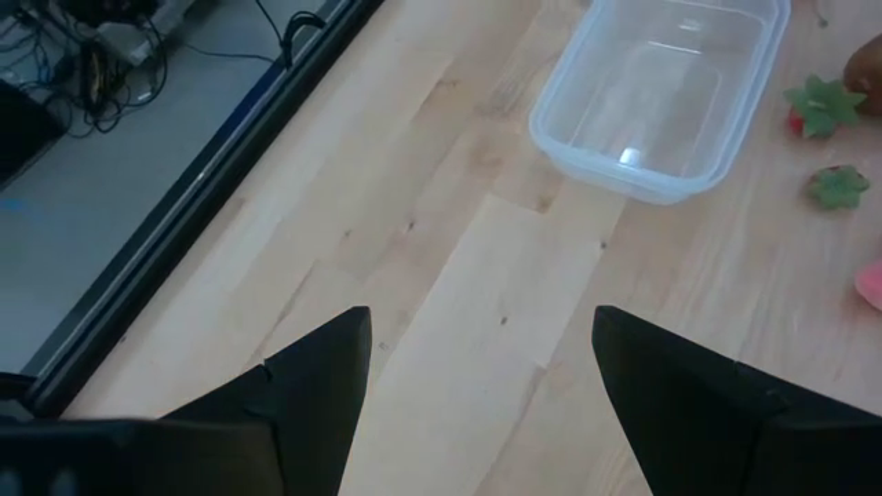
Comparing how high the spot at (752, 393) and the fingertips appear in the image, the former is lower.
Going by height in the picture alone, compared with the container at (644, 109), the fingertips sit lower.
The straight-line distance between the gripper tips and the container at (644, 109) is 30 cm.
